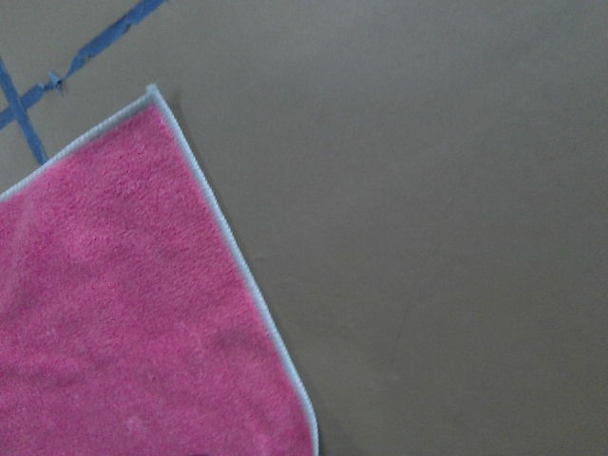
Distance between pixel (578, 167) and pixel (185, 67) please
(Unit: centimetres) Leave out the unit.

21.6

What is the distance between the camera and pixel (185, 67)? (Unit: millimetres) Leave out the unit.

258

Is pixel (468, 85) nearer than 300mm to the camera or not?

Yes

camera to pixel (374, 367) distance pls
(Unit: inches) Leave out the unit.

9.4

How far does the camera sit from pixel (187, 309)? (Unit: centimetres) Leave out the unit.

26.3

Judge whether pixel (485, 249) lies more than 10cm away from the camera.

Yes

